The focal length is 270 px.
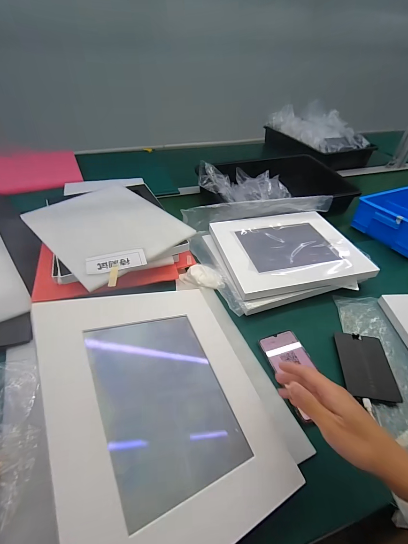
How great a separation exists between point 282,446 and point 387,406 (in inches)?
7.84

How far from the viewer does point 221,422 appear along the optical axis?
1.071ft

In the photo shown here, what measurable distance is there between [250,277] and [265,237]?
0.505 feet

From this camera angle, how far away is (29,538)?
0.975 ft

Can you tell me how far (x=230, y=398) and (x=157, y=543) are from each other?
15.9 centimetres

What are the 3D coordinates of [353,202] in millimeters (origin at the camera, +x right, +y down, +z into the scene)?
(455, -211, 822)

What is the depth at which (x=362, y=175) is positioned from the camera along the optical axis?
1149 mm

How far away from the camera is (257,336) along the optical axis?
488 mm

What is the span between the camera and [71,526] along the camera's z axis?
217 mm

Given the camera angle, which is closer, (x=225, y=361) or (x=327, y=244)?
(x=225, y=361)

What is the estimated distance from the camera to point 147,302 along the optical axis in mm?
449

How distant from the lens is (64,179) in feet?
3.363

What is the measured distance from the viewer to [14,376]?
16.36 inches

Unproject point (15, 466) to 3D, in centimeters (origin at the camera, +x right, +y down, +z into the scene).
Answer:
(-23.4, 24.2, 33.1)

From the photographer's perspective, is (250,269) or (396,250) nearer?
(250,269)

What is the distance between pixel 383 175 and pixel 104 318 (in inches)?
50.54

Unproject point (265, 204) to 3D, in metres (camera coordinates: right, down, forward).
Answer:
(0.157, -0.172, 0.689)

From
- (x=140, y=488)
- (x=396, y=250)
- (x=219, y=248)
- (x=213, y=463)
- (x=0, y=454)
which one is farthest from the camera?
(x=396, y=250)

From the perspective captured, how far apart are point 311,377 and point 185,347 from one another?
0.169 meters

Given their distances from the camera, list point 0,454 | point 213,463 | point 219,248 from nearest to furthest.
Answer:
point 213,463
point 0,454
point 219,248

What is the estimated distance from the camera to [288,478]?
31.1cm

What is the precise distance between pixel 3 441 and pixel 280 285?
49.3 centimetres

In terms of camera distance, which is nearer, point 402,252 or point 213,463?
point 213,463
